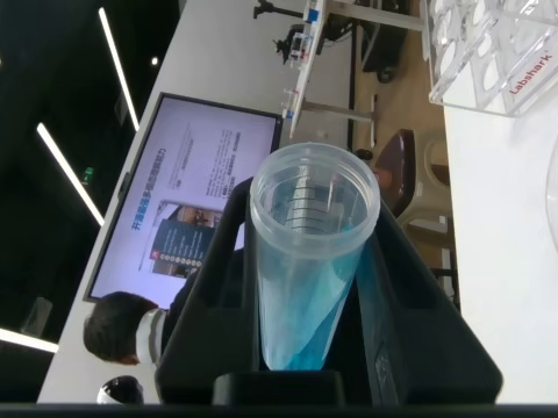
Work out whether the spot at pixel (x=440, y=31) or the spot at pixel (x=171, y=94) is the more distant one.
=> spot at pixel (x=171, y=94)
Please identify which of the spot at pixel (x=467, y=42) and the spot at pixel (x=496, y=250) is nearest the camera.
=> spot at pixel (x=467, y=42)
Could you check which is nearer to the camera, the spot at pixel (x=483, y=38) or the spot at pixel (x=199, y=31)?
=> spot at pixel (x=483, y=38)
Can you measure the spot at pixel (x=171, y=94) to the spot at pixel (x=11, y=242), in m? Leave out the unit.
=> 2.394
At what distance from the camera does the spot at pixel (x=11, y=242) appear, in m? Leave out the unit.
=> 3.889
